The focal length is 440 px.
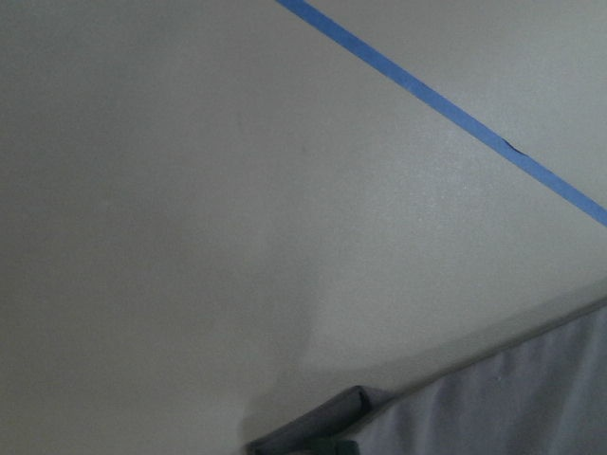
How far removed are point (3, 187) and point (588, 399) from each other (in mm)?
299

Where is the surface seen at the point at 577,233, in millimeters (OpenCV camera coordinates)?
(158, 2, 254)

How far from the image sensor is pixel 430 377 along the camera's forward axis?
213mm

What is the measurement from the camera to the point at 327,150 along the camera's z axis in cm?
22.1

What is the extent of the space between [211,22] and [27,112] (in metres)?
0.09

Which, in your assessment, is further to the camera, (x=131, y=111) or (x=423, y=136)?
(x=423, y=136)

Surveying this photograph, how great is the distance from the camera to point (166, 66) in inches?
8.11

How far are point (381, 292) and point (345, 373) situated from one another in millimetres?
42

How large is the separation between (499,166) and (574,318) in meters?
0.09

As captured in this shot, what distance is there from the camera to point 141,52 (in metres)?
0.20

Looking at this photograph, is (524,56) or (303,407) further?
(524,56)

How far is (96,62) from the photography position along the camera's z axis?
0.647 feet

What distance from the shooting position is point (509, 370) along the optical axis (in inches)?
8.81

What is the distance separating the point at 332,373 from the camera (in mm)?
200

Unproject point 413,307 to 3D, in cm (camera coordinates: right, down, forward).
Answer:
(5.4, 3.8, 21.7)

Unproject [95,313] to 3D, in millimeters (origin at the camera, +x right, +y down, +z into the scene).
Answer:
(-84, 34, 178)

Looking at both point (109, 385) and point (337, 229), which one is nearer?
point (109, 385)

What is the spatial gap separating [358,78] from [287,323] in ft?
0.43

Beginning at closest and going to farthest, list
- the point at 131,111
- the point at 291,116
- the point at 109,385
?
the point at 109,385
the point at 131,111
the point at 291,116

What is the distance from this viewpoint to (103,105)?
19.4 centimetres

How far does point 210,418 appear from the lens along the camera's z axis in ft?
0.60

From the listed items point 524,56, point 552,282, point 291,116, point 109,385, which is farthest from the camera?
point 524,56

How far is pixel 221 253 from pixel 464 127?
0.15m
